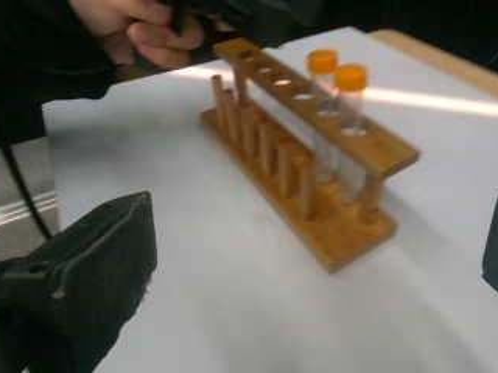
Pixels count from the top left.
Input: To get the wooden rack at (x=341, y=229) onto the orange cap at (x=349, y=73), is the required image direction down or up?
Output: up
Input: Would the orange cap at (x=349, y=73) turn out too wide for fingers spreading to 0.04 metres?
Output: no
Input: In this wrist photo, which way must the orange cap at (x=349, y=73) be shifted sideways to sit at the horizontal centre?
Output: left
